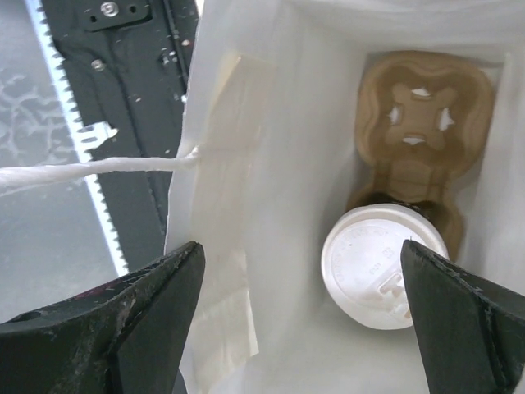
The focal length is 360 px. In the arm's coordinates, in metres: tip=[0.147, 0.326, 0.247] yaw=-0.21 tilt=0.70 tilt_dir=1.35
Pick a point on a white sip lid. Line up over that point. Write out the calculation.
White sip lid: pixel (371, 231)
Going straight down, the gripper lands at: (303, 181)
Gap right in the picture ≈ 0.045 m
Gap up in the picture ≈ -0.015 m
Picture right, in the arm's axes = (cos(yaw), sin(yaw)) = (cos(-0.21), sin(-0.21)) = (0.978, -0.208)
Picture up, in the arm's axes = (-sin(yaw), cos(yaw)) = (0.208, 0.978)
Move = gap right × picture right + gap up × picture up = 0.045 × (0.978, -0.208) + (-0.015) × (0.208, 0.978) = (0.041, -0.024) m
Goal = tip + move = (0.147, 0.326) + (0.041, -0.024) = (0.188, 0.302) m
Distance to move = √(0.041² + (-0.024)²) = 0.048 m
Lined up before the move (within 0.02 m)? 0.048 ≥ 0.02, so no
